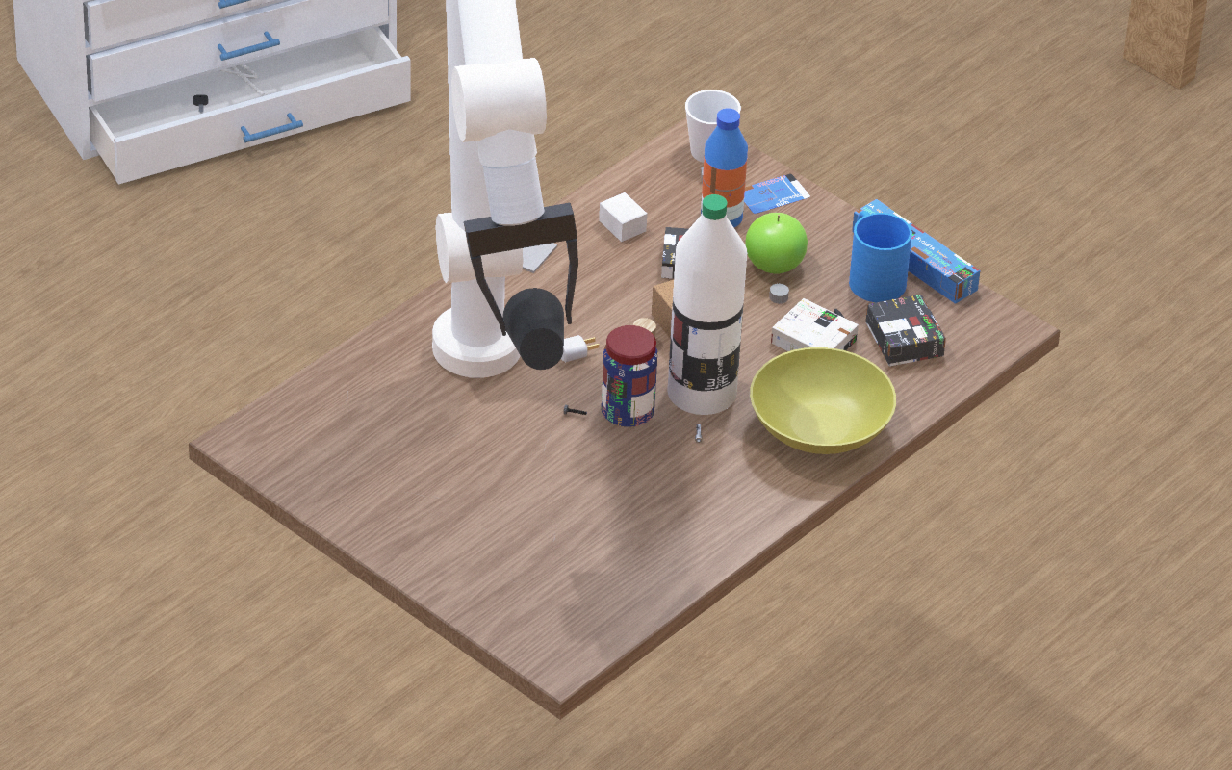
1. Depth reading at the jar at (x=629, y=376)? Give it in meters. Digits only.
5.49
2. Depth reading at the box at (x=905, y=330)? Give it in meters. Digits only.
5.66
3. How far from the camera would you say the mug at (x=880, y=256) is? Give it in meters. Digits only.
5.70
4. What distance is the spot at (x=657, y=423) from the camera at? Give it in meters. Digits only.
5.56
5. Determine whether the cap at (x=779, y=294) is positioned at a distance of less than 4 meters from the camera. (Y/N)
N.
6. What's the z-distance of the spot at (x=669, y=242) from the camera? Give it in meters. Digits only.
5.78
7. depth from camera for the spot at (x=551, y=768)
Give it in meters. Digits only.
6.39
